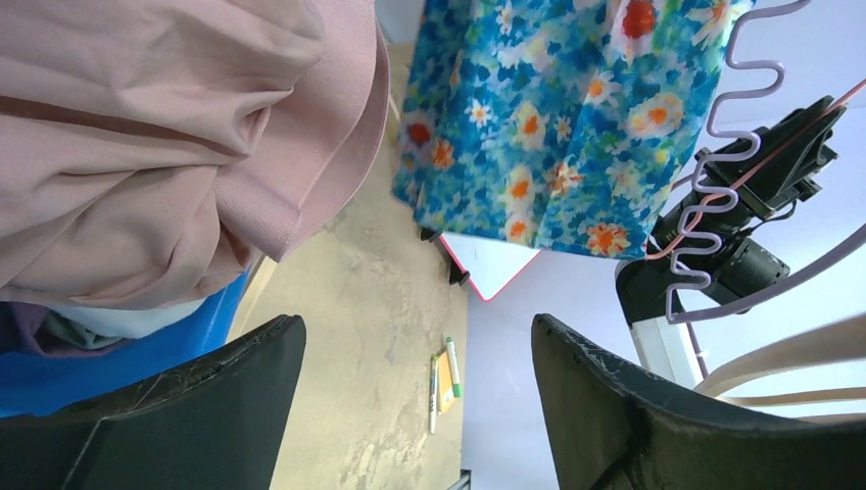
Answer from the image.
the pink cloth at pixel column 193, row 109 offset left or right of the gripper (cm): left: 5.8
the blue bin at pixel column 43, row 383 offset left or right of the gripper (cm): left: 15.1
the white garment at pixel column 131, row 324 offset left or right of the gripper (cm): left: 11.0
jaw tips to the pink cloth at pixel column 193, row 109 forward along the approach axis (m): 0.025
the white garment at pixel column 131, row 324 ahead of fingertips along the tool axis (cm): 0.9
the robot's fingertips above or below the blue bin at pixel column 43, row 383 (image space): above
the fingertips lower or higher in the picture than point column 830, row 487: higher
